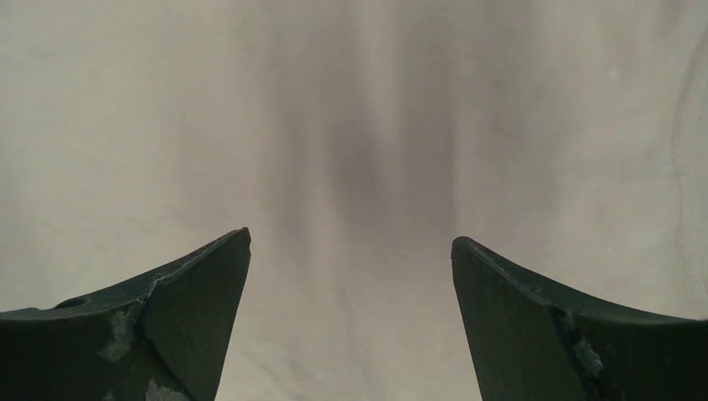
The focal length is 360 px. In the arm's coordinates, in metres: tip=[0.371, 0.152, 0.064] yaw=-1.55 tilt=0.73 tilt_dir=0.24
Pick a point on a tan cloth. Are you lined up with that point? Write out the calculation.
Tan cloth: pixel (367, 127)
Going straight down, the gripper lands at: (368, 217)
Offset right in the image ≈ -0.001 m
Offset up in the image ≈ 0.048 m
Image right, in the arm's axes = (cos(yaw), sin(yaw)) = (cos(-1.55), sin(-1.55)) = (0.021, -1.000)
Image up, in the arm's axes = (-sin(yaw), cos(yaw)) = (1.000, 0.021)
Move = offset right × image right + offset up × image up = -0.001 × (0.021, -1.000) + 0.048 × (1.000, 0.021) = (0.048, 0.002) m
Target = tip + move = (0.371, 0.152) + (0.048, 0.002) = (0.419, 0.154) m
Length of the move = √(0.048² + 0.002²) = 0.048 m
Lined up (within 0.02 m)? 0.048 ≥ 0.02, so no
